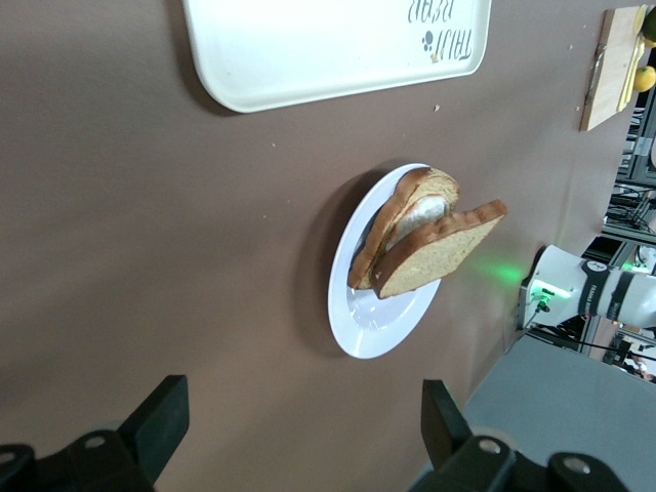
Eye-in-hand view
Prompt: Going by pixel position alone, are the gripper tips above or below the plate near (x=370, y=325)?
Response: Below

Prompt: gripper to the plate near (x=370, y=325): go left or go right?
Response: Right

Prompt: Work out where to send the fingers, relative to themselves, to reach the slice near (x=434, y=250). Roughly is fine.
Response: Right by 11 cm, then up by 4 cm, then forward by 22 cm

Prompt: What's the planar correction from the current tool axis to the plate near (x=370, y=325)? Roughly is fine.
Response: Right by 5 cm, then down by 5 cm

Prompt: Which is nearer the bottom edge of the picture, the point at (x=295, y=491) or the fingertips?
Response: The point at (x=295, y=491)

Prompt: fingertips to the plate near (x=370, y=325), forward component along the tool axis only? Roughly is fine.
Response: Approx. 28 cm

